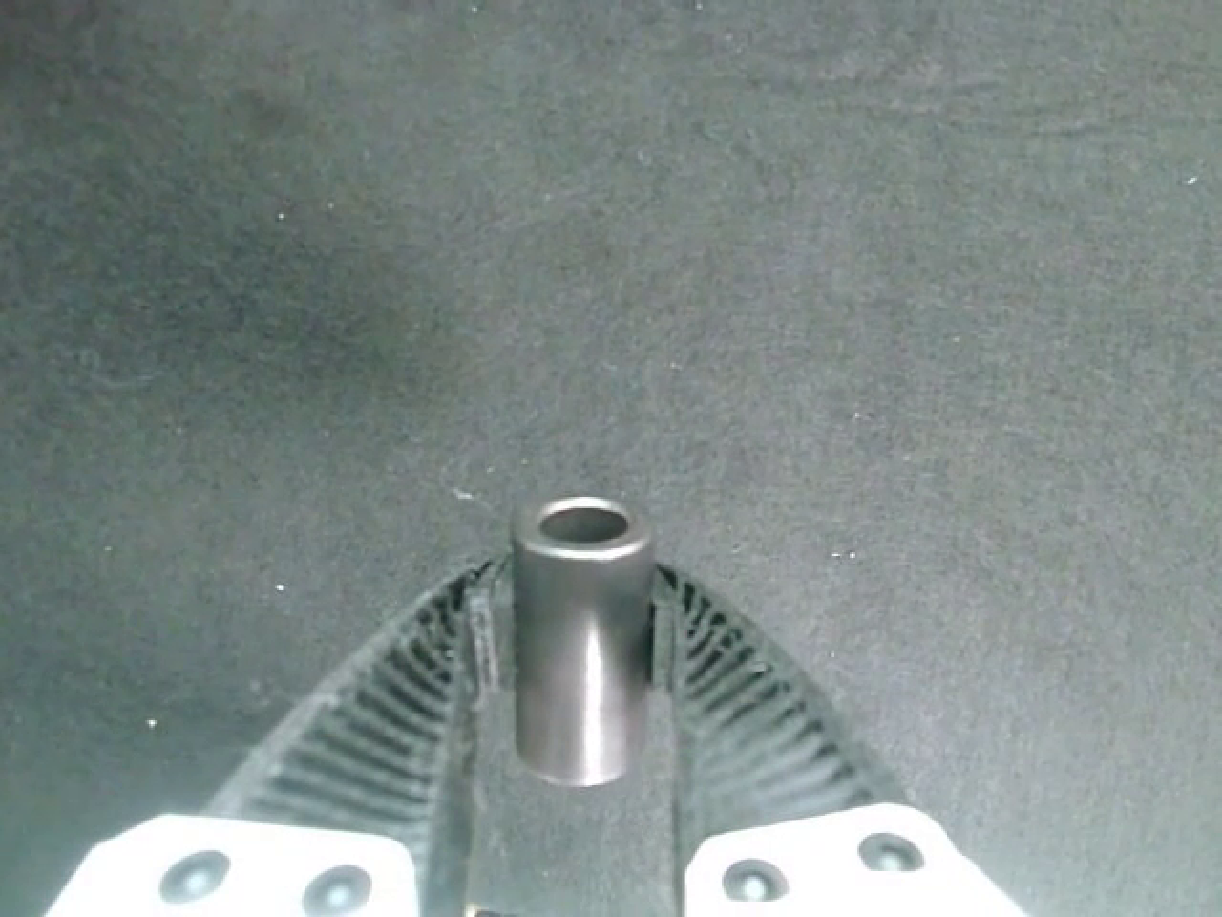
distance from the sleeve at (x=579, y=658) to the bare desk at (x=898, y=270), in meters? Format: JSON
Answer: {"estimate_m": 0.137}
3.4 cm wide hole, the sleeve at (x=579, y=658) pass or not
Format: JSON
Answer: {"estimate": true}
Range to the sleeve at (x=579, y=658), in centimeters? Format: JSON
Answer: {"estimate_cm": 12.1}
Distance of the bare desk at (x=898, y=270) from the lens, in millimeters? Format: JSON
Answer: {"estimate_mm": 211}
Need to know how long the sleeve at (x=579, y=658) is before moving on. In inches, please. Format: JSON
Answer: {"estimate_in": 1.7}
